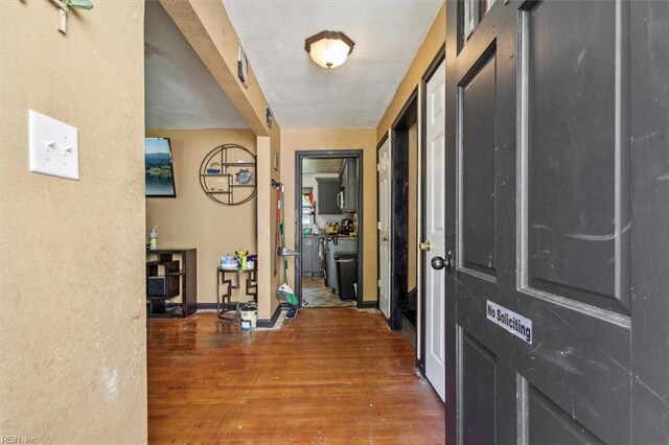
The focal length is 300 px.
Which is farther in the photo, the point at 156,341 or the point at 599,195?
the point at 156,341

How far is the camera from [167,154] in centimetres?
383

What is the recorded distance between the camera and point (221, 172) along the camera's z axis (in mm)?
3916

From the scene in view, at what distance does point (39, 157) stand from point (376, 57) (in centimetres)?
221

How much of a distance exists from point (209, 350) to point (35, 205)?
240cm

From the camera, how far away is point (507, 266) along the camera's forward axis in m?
0.76

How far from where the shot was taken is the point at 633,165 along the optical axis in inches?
18.0

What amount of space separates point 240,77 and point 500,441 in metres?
2.31

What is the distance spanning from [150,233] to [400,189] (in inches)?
125

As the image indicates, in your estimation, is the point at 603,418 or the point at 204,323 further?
the point at 204,323

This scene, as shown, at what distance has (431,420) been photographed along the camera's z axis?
1.67 metres

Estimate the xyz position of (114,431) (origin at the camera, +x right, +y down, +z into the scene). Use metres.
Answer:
(-0.58, 0.55, 0.80)

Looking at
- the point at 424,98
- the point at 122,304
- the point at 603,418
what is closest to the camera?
the point at 603,418

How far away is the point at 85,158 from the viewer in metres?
0.72

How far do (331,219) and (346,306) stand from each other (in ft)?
11.1

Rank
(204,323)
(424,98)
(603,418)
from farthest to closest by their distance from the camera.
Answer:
(204,323), (424,98), (603,418)

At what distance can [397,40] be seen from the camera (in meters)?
2.07

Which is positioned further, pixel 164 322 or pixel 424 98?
pixel 164 322

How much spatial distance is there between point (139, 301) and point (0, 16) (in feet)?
2.34

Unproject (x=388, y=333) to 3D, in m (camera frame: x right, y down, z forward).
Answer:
(0.53, 1.10, 3.01)

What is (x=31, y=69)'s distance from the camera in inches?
23.2

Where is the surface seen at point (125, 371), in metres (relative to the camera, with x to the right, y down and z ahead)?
(-0.58, 0.42, 0.85)

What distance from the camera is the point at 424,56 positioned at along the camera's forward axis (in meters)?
2.07
